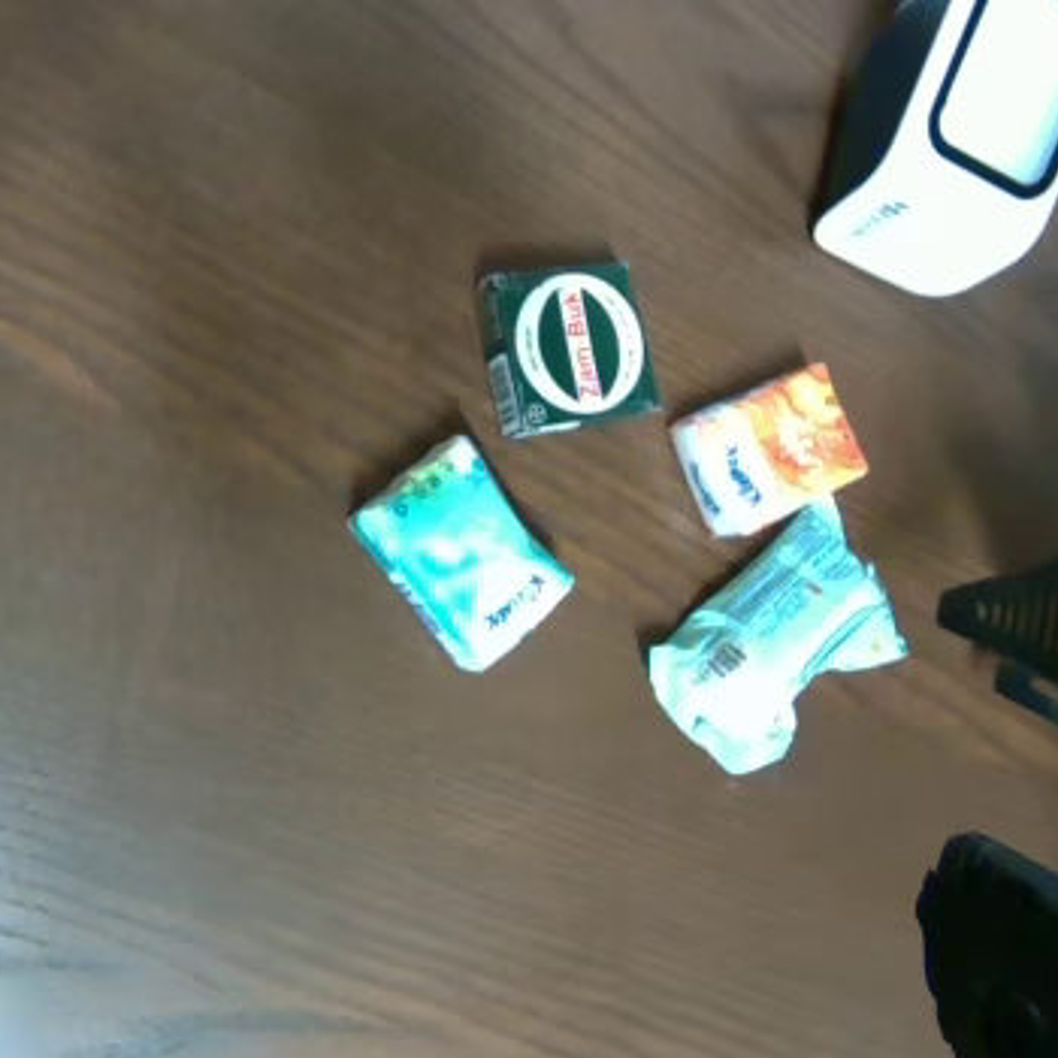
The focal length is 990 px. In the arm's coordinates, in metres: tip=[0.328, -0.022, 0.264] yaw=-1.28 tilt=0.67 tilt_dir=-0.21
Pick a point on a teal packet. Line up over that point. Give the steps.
Teal packet: pixel (451, 545)
Spot straight below the gripper: (161, 721)
Error right in the picture ≈ 0.097 m
Error up in the picture ≈ 0.065 m
Picture right, in the arm's axes = (cos(yaw), sin(yaw)) = (cos(-1.28), sin(-1.28)) = (0.287, -0.958)
Picture up, in the arm's axes = (-sin(yaw), cos(yaw)) = (0.958, 0.287)
Move = error right × picture right + error up × picture up = 0.097 × (0.287, -0.958) + 0.065 × (0.958, 0.287) = (0.090, -0.074) m
New position = tip + move = (0.328, -0.022) + (0.090, -0.074) = (0.418, -0.096) m
Distance to move = √(0.090² + (-0.074)²) = 0.117 m
Lined up before the move (within 0.02 m)? 0.117 ≥ 0.02, so no
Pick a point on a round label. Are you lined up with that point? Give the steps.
Round label: pixel (578, 331)
Spot straight below the gripper: (161, 721)
Error right in the picture ≈ 0.151 m
Error up in the picture ≈ 0.154 m
Picture right, in the arm's axes = (cos(yaw), sin(yaw)) = (cos(-1.28), sin(-1.28)) = (0.287, -0.958)
Picture up, in the arm's axes = (-sin(yaw), cos(yaw)) = (0.958, 0.287)
Move = error right × picture right + error up × picture up = 0.151 × (0.287, -0.958) + 0.154 × (0.958, 0.287) = (0.191, -0.100) m
New position = tip + move = (0.328, -0.022) + (0.191, -0.100) = (0.519, -0.122) m
Distance to move = √(0.191² + (-0.100)²) = 0.216 m
Lined up (within 0.02 m)? 0.216 ≥ 0.02, so no
